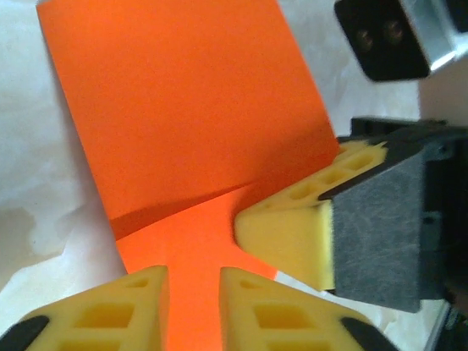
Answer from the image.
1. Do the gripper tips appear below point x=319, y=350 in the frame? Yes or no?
no
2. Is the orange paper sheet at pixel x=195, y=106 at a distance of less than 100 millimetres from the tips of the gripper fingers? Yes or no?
yes
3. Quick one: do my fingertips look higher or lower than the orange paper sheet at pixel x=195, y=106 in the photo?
lower
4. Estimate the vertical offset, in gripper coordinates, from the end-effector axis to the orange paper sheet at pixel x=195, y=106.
up 34 millimetres
